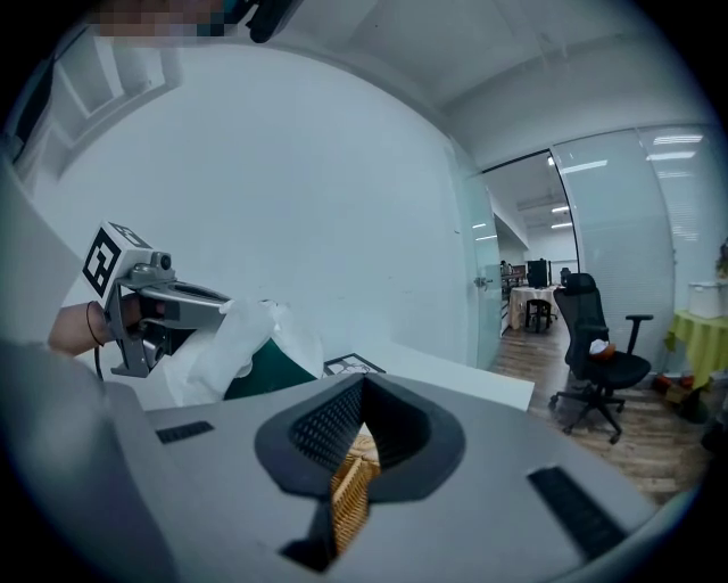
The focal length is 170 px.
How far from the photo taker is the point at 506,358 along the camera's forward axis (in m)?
1.588

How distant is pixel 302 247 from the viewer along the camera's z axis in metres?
0.564

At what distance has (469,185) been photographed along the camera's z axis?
1.311 metres

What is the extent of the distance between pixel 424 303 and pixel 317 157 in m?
0.879

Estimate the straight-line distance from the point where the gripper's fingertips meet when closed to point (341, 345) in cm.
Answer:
56.5

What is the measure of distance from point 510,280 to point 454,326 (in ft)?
8.740

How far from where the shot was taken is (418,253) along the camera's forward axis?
2.956ft

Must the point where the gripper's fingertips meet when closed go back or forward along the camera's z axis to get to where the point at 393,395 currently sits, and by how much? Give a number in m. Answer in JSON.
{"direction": "back", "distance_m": 0.027}

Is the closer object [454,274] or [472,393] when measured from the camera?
[472,393]

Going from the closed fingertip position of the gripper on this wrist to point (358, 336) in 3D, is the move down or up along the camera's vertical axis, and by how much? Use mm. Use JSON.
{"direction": "down", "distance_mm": 144}

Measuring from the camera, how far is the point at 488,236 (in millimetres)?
1426

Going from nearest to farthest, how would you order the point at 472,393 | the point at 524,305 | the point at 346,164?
the point at 472,393 → the point at 346,164 → the point at 524,305

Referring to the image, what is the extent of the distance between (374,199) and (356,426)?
2.713 ft

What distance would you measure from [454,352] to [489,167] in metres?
1.932

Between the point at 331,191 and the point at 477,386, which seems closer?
the point at 477,386

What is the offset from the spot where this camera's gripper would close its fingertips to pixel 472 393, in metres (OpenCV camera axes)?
(0.285, 0.219, 0.254)

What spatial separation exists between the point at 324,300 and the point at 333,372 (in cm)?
25.2

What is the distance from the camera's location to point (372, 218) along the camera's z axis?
73.6 centimetres

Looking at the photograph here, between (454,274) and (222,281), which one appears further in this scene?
(454,274)

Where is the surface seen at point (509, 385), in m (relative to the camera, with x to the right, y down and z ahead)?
(0.391, 0.265, 0.348)

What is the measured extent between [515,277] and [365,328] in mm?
3401

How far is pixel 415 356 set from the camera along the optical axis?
608mm

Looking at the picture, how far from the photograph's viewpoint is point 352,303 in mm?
670

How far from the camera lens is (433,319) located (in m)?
0.970

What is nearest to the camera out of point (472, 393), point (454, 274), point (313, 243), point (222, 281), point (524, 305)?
point (472, 393)

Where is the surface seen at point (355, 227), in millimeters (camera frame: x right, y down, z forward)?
(-40, -253, 686)

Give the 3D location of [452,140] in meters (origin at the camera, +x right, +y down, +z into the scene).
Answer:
(0.868, -1.474, 1.289)
